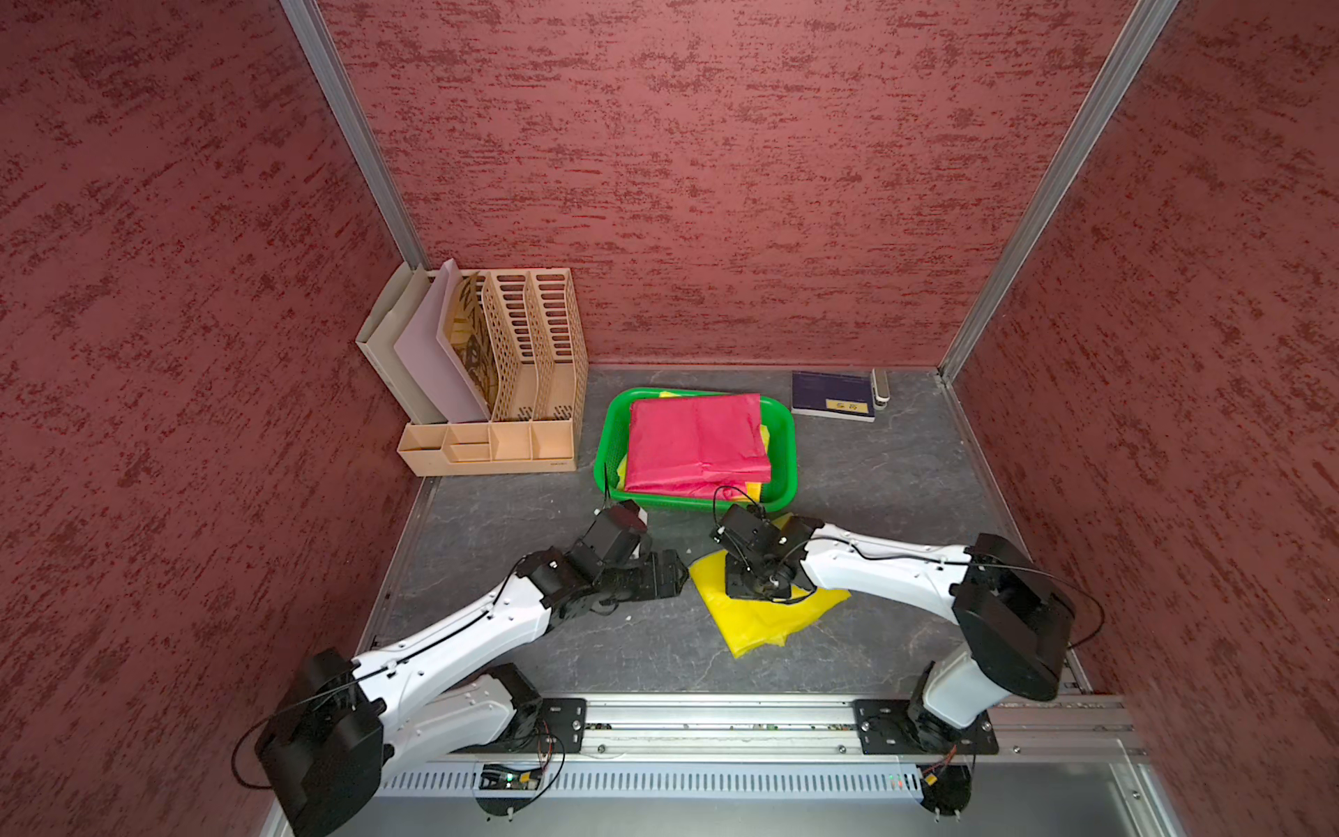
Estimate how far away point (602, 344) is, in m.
1.215
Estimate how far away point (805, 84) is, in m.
0.787
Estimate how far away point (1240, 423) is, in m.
0.615
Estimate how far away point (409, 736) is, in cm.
49.7
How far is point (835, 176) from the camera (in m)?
0.903
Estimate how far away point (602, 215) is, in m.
0.961
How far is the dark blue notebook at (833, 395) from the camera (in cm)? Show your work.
Actual size ~ 18.4 cm
Endpoints: (793, 392), (873, 398)
Size in the image = sqrt((873 - 793)**2 + (398 - 392)**2) = 80 px
Focal length ~ 500 px
Depth = focal length * actual size / size in the image = 500 * 18.4 / 80 = 115.0 cm
